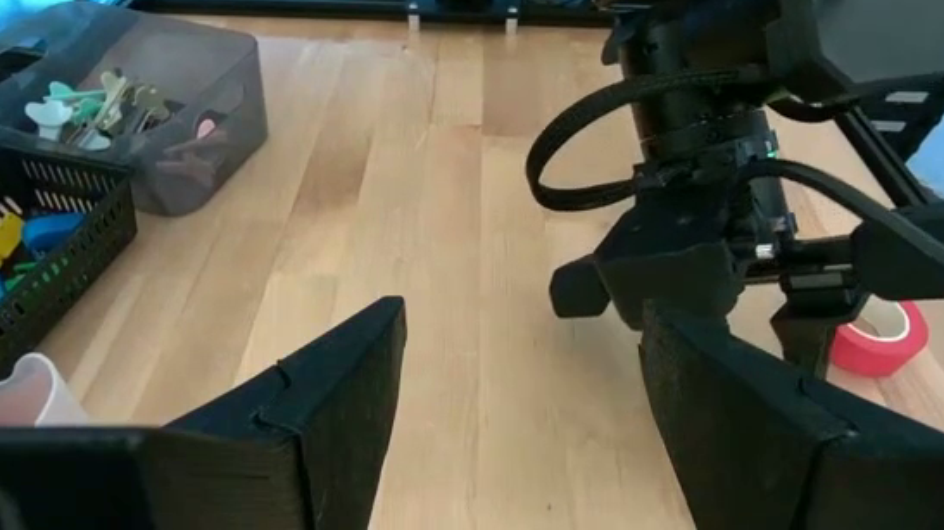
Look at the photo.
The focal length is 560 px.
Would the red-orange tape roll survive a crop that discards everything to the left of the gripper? Yes
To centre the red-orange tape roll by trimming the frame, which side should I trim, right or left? Left
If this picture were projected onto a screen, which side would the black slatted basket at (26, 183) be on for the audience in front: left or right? Left
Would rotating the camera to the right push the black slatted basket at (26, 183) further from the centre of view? Yes
